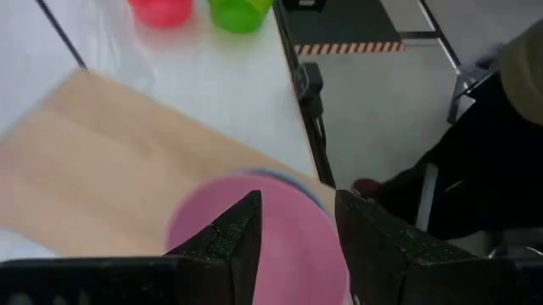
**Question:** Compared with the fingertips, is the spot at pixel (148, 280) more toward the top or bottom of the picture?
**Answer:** The spot at pixel (148, 280) is closer to the bottom edge than the fingertips.

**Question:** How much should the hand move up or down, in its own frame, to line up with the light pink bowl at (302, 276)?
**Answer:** It's 127 mm down.

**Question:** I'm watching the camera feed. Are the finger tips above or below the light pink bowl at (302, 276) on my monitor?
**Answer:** The finger tips appear above the light pink bowl at (302, 276) in the picture.

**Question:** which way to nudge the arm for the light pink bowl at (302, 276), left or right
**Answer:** Going by the photo, right.

